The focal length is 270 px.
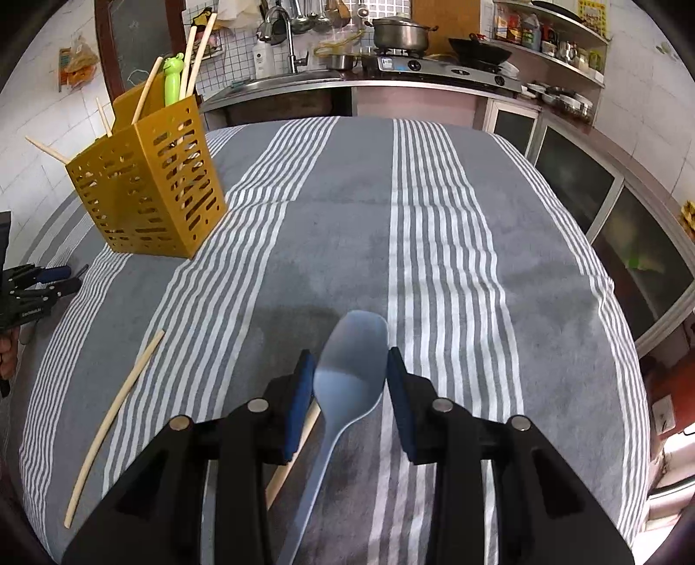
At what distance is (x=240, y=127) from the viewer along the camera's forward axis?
406mm

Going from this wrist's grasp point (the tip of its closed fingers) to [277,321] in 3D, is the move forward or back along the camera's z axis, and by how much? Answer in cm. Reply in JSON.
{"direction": "forward", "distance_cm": 3.6}

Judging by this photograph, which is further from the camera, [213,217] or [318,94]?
[318,94]

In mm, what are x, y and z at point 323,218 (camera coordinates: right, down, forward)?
(-21, -57, 223)

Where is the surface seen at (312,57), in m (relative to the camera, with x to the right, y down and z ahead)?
(-0.181, -1.149, 0.974)

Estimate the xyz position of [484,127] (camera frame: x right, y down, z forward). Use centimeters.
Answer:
(60.2, -69.7, 91.3)

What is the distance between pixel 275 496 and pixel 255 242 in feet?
0.603

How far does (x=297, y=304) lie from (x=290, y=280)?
2.1cm

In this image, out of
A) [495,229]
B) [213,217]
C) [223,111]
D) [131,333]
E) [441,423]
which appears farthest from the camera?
[223,111]

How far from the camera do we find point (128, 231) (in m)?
0.192

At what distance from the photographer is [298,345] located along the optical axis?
0.507 ft

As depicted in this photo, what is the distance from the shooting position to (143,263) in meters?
0.208

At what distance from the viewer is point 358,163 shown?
0.286m

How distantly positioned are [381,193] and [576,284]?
19.8cm

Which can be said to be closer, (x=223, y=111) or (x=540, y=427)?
(x=540, y=427)

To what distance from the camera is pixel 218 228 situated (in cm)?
22.9

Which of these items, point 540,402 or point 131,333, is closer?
point 540,402

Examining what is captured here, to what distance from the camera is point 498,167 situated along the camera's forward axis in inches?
11.12

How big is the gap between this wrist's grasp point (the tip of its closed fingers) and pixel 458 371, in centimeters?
6.4

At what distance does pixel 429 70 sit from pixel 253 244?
3.468ft

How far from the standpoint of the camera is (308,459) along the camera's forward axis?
11.2cm

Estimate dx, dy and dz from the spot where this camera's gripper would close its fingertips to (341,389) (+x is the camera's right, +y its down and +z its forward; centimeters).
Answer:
(-0.4, 0.8, -2.1)

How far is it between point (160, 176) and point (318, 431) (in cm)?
20.1

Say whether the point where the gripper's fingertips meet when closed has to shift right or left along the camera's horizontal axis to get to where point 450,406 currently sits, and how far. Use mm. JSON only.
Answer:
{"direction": "right", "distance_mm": 31}

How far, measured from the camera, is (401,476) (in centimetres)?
10.5

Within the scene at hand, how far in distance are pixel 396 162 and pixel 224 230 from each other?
0.665ft

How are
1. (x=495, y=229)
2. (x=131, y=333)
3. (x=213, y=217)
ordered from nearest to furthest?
1. (x=131, y=333)
2. (x=495, y=229)
3. (x=213, y=217)
